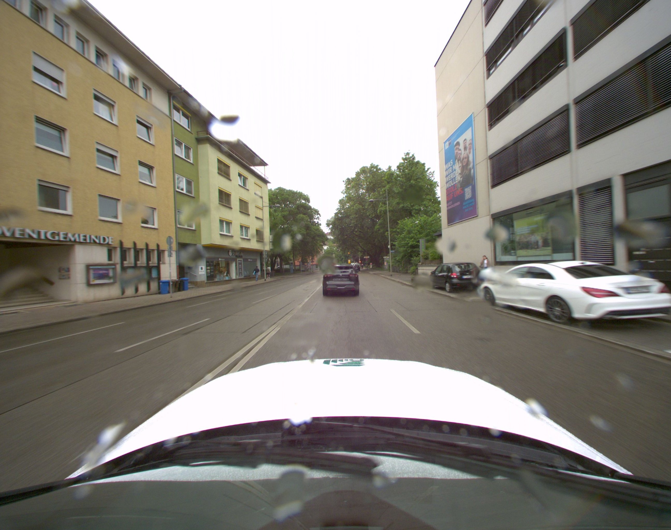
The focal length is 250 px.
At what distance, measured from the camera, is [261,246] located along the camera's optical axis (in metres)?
31.6

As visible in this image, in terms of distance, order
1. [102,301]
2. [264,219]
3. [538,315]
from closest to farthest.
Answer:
[538,315], [102,301], [264,219]

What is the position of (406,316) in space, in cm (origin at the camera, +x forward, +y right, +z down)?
(702, 187, 147)

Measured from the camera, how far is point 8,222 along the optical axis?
10587 millimetres

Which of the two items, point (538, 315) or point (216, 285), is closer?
point (538, 315)

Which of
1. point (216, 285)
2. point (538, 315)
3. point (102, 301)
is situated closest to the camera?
point (538, 315)

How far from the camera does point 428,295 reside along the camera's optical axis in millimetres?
11767

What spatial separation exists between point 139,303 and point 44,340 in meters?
7.63

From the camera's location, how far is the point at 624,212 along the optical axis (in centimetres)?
859

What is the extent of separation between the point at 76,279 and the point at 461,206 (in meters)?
23.7

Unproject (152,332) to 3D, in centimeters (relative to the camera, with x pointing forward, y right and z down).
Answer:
(619, -464, 169)

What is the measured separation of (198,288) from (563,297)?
73.4 feet

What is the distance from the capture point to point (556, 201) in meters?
11.4

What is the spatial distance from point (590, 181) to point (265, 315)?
1276cm

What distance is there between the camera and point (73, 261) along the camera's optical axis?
13.0 m

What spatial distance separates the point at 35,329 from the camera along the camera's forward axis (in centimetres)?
820

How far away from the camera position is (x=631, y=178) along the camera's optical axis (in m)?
8.33

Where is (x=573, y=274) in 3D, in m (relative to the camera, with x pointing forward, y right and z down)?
(5.74, 5.33, 0.26)

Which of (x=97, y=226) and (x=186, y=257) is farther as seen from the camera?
(x=186, y=257)

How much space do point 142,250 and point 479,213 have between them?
73.4ft

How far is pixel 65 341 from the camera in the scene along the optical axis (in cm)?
607

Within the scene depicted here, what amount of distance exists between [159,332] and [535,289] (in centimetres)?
957

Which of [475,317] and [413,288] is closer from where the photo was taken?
[475,317]
